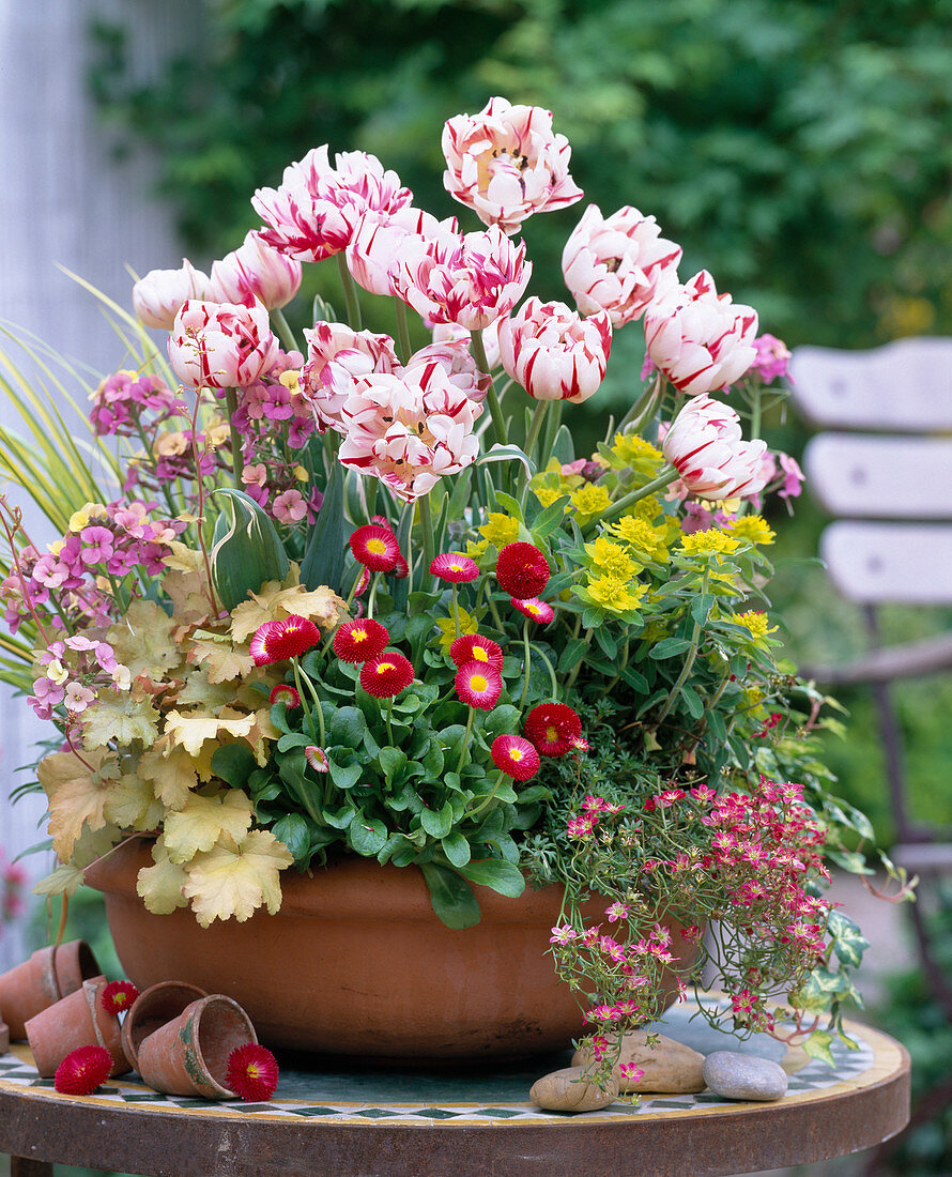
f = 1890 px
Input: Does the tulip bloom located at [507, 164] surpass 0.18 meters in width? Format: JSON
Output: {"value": false}
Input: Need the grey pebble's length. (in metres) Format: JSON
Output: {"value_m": 0.045}
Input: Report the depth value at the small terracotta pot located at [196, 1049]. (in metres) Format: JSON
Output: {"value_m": 0.947}
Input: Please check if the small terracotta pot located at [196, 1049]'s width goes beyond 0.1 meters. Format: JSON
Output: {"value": false}
